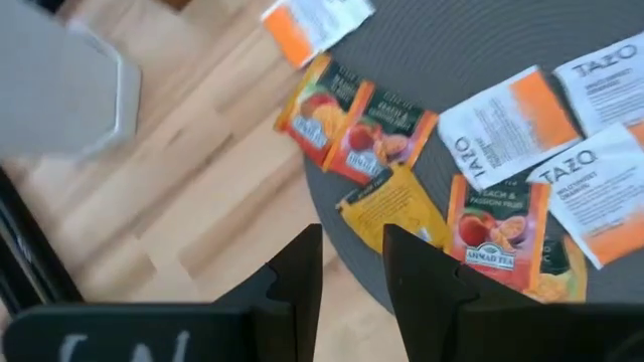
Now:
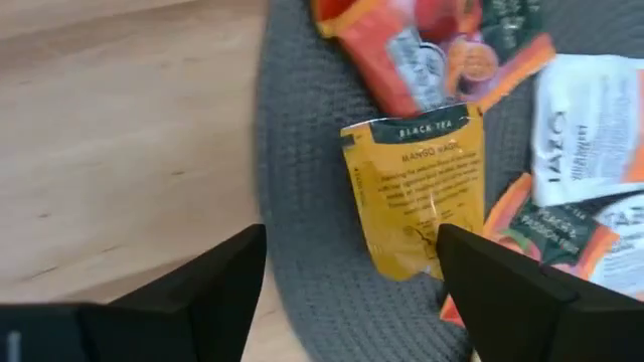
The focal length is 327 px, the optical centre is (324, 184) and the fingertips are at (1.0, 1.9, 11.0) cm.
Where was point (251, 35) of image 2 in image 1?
[304, 182]
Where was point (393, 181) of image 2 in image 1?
[363, 217]
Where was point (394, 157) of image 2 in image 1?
[360, 207]
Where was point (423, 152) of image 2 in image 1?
[372, 198]
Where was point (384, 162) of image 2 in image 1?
[356, 211]
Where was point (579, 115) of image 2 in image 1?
[472, 134]
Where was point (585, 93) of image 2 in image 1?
[469, 121]
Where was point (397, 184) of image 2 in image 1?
[365, 217]
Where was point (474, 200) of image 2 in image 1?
[411, 207]
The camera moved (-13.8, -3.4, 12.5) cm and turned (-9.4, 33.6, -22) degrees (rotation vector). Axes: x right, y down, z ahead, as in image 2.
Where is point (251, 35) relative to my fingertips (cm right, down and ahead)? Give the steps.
Match in image 1: (304, 182)
Lens distortion: small
Without the rotation = (304, 182) rotated by (9.4, -33.6, 22) degrees = (95, 67)
Shift in x = 95 − 251 = -156 px
Pixels from centre = 95 − 324 = -229 px
Depth = (focal length × move right − pixels from centre × move ahead) / shift = (327 × (-13.8) − (-229) × 12.5) / (-156) = (-4512.6 − (-2862.5)) / (-156) = -1650.1 / (-156) = 10.6 cm
Right of the camera = (x − centre x) × depth / focal length = (251 − 324) × 10.6 / 327 = -2.4 cm
Down from the camera = (y − centre y) × depth / focal length = (35 − 184) × 10.6 / 327 = -4.8 cm
Offset = (right, down, depth) − fingertips = (-2.4, -4.8, 10.6) − (1.0, 1.9, 11.0) = (-3.4, -6.7, -0.4) cm
Would the fingertips close on that exact spot? no
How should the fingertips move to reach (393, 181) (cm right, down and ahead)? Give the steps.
Match in image 1: (363, 217)
Lens distortion: small
Without the rotation = (363, 217) rotated by (9.4, -33.6, 22) degrees = (157, 137)
Shift in x = 157 − 393 = -236 px
Pixels from centre = 157 − 324 = -167 px
Depth = (focal length × move right − pixels from centre × move ahead) / shift = (327 × (-13.8) − (-167) × 12.5) / (-236) = (-4512.6 − (-2087.5)) / (-236) = -2425.1 / (-236) = 10.3 cm
Right of the camera = (x − centre x) × depth / focal length = (393 − 324) × 10.3 / 327 = 2.2 cm
Down from the camera = (y − centre y) × depth / focal length = (181 − 184) × 10.3 / 327 = -0.1 cm
Offset = (right, down, depth) − fingertips = (2.2, -0.1, 10.3) − (1.0, 1.9, 11.0) = (1.2, -2.0, -0.7) cm
Would the fingertips close on that exact spot? no
